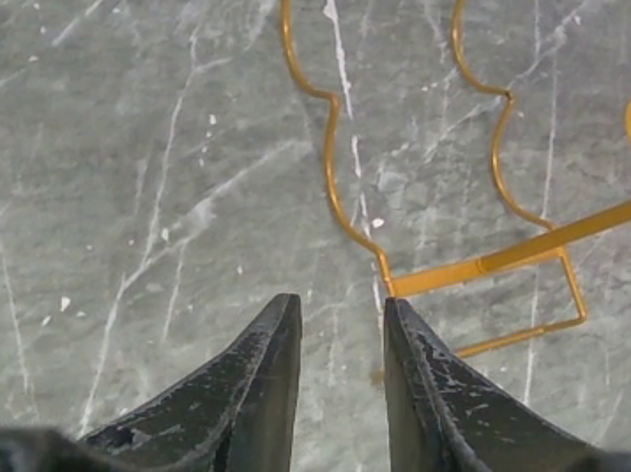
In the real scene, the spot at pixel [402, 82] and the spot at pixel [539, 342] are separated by twenty-two centimetres, point to point.
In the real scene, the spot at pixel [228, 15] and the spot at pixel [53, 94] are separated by thirteen centimetres, point to point.
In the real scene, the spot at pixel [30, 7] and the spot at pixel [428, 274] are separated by twenty-eight centimetres, point to point.
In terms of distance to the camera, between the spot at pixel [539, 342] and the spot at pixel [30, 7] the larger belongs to the spot at pixel [539, 342].
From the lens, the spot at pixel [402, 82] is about fifty-one centimetres away.
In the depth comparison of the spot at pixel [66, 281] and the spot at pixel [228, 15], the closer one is the spot at pixel [66, 281].
